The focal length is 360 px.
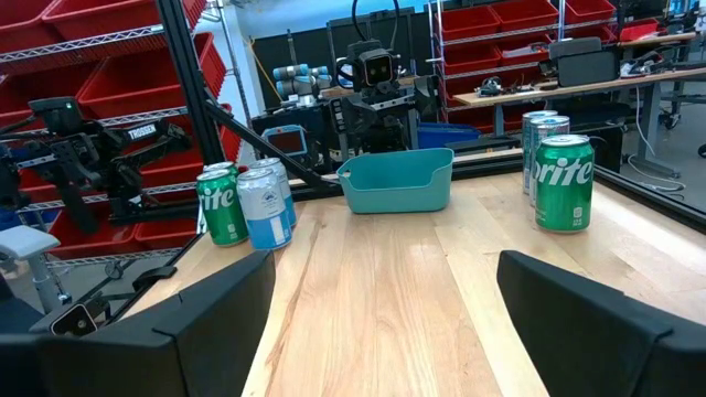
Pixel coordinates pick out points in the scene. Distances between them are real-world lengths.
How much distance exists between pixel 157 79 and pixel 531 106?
8.130 feet

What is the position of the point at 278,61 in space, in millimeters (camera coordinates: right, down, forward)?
(-693, -1291, 3276)

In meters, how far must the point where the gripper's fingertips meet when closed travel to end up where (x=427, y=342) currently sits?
0.25

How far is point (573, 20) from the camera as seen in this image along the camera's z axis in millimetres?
2814

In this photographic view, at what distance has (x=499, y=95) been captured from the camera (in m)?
2.50

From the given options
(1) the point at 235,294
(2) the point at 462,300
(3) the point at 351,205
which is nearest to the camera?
(1) the point at 235,294

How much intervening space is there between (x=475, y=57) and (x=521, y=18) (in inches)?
18.79

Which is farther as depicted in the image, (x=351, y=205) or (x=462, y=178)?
(x=462, y=178)

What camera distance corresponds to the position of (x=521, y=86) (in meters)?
2.70

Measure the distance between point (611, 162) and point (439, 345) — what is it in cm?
205.5

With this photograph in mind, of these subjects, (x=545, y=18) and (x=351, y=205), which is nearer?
(x=351, y=205)

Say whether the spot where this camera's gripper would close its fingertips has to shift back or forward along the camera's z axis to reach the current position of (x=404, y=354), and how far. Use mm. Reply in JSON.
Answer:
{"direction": "forward", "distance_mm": 210}

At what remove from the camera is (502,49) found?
2.85m

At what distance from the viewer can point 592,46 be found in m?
2.45

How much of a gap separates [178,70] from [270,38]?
2.86 meters

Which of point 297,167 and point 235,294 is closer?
point 235,294

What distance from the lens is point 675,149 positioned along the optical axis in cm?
290.7

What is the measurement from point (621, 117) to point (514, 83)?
77.3 centimetres

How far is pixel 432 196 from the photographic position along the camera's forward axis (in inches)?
23.66

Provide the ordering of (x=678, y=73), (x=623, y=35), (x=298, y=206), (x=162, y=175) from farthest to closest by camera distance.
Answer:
(x=623, y=35), (x=678, y=73), (x=162, y=175), (x=298, y=206)

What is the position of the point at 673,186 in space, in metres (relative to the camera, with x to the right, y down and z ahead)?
(2.093, -0.096, 2.316)

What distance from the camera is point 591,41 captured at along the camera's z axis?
243.9 centimetres

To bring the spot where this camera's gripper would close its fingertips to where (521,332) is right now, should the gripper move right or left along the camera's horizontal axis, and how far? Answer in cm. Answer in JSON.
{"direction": "right", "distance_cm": 3.4}

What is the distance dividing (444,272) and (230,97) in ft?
9.31

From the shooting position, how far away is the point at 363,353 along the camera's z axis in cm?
32.8

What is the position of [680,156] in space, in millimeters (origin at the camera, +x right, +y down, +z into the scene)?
(2547, -356, 2762)

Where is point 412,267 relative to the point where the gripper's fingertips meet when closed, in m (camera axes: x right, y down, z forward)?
(0.064, 0.066, 0.347)
